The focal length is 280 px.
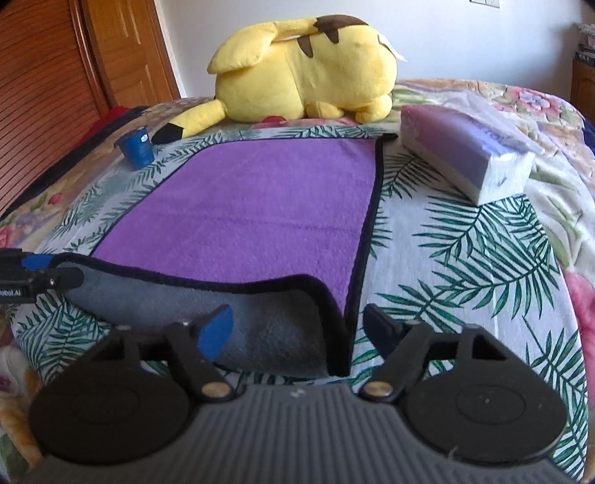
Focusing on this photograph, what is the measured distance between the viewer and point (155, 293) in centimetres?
18.4

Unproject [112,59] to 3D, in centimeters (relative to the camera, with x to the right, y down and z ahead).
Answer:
(-107.5, -106.3, 103.1)

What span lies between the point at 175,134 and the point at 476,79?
1479 mm

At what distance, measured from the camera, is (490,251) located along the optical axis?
186 mm

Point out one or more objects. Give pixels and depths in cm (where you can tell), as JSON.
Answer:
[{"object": "wooden door", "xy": [126, 53], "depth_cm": 110.6}, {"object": "grey strip", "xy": [237, 309]}]

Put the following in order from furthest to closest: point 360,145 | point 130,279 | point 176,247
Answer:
1. point 360,145
2. point 176,247
3. point 130,279

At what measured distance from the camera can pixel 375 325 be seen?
108 millimetres

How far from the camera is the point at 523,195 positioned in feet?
0.758

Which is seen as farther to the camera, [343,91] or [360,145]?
[343,91]

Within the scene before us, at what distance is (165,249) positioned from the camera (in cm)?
24.2

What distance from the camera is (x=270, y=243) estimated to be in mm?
226

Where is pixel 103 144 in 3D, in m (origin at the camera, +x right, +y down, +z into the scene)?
(-0.557, -0.284, 0.599)

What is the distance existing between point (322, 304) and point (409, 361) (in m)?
0.075

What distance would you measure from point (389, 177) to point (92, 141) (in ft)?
2.764

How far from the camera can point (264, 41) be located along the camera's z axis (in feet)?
1.414

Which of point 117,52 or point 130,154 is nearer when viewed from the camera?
point 130,154

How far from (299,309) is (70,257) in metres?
0.221

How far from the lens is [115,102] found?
2.367 feet
